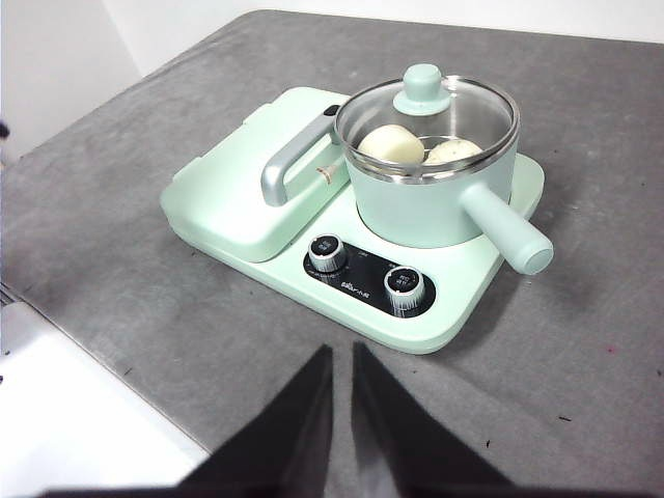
In this image, the depth of the small steamer @ [431, 197] is roughly 15.1 inches.
In this image, the depth of the spot at pixel [475, 249] is roughly 16.6 inches.
The camera sees the spot at pixel [585, 43] at a depth of 28.4 inches.
The additional distance from the camera to the spot at pixel [508, 63], beyond the spot at pixel [323, 251], is 11.7 inches.
The depth offset of the spot at pixel [107, 58] relative to the spot at pixel [342, 209] is 40.8 inches.
